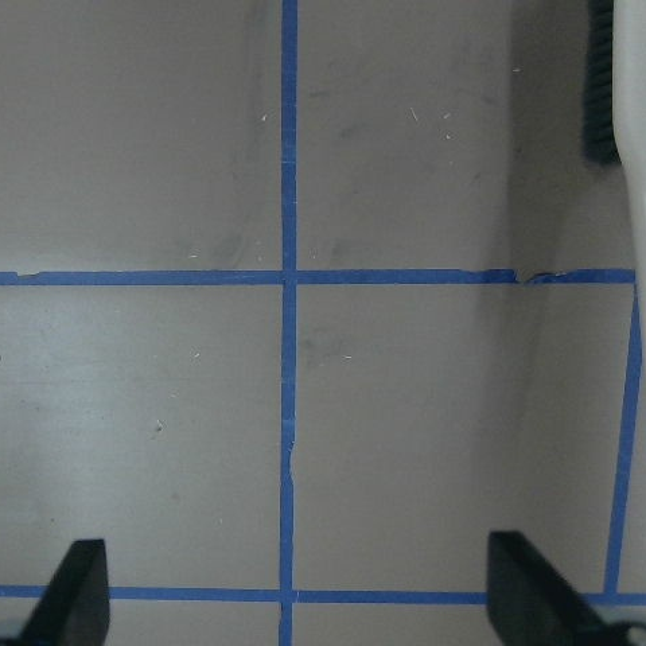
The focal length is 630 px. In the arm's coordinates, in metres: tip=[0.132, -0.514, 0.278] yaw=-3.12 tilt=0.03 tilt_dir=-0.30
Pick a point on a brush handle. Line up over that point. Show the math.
Brush handle: at (642, 94)
Where the gripper would land: (279, 369)
Gap right in the picture ~ 0.207 m
Gap up in the picture ~ 0.163 m
Picture right, in the arm's axes = (cos(yaw), sin(yaw)) = (cos(-3.12), sin(-3.12)) = (-1.000, -0.022)
Picture up, in the arm's axes = (-sin(yaw), cos(yaw)) = (0.022, -1.000)
Move = gap right * picture right + gap up * picture up = 0.207 * (-1.000, -0.022) + 0.163 * (0.022, -1.000) = (-0.203, -0.168) m
Goal = tip + move = (0.132, -0.514) + (-0.203, -0.168) = (-0.071, -0.682) m
Distance to move = sqrt((-0.203)**2 + (-0.168)**2) = 0.264 m
Already lined up (within 0.02 m)? 0.264 >= 0.02, so no
